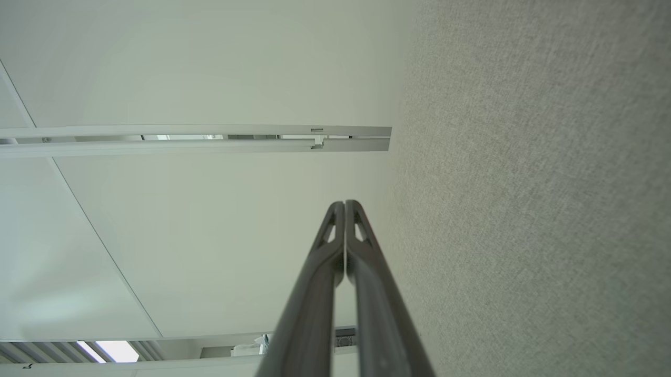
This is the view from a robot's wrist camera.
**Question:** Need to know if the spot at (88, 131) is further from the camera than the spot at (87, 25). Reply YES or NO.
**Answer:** YES.

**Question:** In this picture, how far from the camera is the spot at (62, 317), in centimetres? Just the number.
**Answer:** 109.0

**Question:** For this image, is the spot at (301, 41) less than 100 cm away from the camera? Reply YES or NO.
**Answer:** YES.

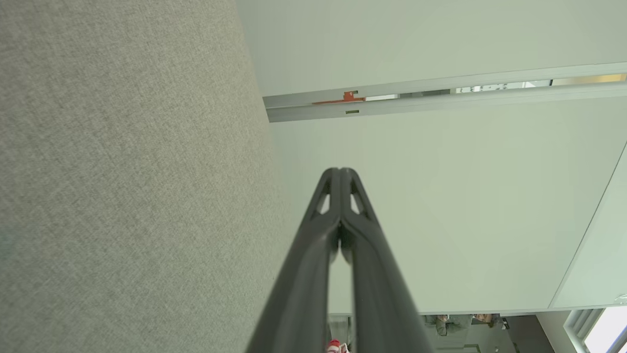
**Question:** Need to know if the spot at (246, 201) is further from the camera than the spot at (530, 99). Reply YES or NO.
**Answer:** NO.

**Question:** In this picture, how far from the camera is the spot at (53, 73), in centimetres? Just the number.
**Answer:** 14.1

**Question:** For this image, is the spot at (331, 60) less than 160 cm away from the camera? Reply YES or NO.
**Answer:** YES.

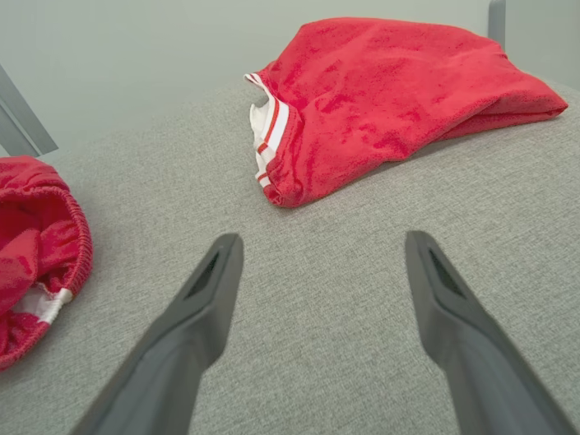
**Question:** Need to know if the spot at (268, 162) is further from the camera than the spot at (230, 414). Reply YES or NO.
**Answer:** YES.

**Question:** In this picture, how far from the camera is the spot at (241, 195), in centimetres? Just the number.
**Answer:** 28.6

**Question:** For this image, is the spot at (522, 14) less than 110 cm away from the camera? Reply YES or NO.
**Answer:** NO.

